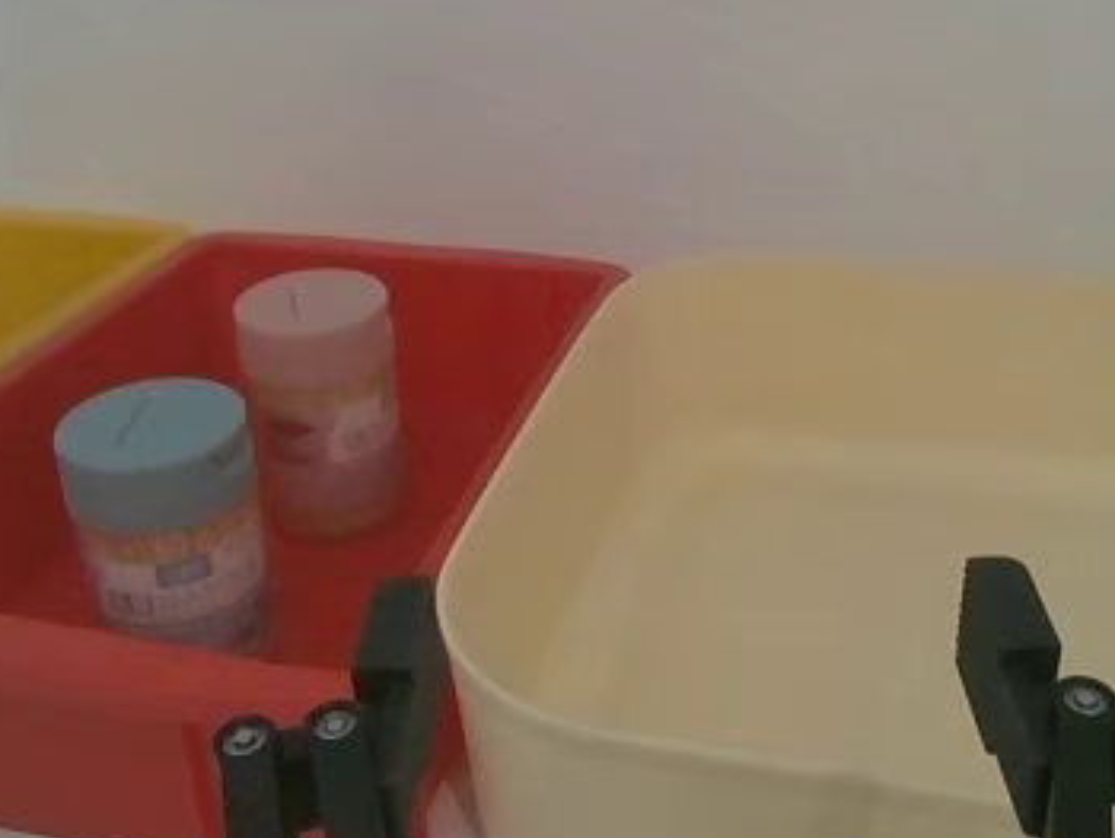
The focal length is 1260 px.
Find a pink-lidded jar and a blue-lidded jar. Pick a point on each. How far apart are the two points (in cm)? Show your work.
Pink-lidded jar: pixel (310, 323), depth ≈ 39.0 cm
Blue-lidded jar: pixel (154, 450), depth ≈ 31.7 cm
Difference across the image ≈ 3.8 cm
Depth difference = 39.0 - 31.7 = 7.3 cm
Total distance = √(difference across the image² + depth difference²) = √(3.8² + 7.3²) = 8.2 cm
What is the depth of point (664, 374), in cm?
45.2
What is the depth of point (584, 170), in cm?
52.7
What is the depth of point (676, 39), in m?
0.497
